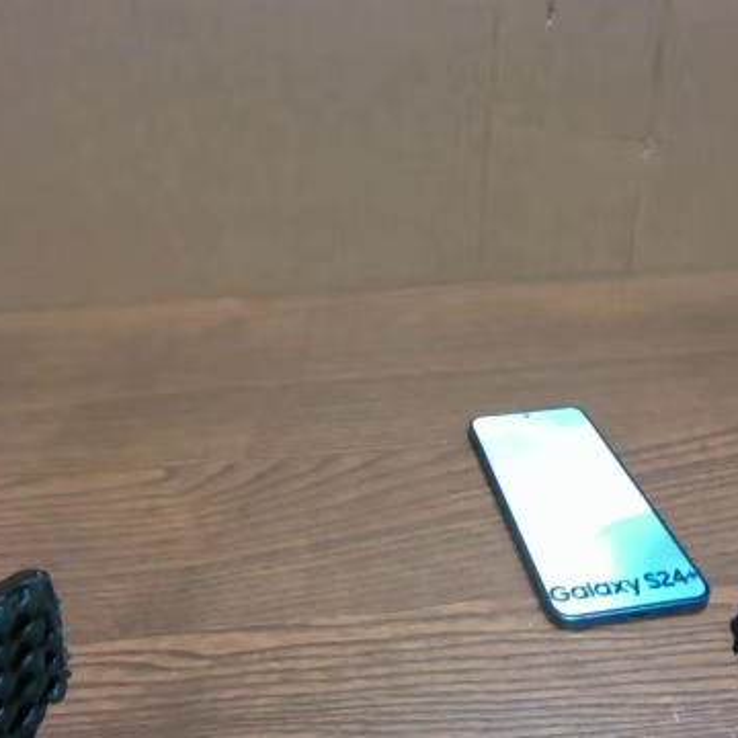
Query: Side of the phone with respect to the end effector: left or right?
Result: Looks like right.
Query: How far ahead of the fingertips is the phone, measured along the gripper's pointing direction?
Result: Estimated 17.3 centimeters.
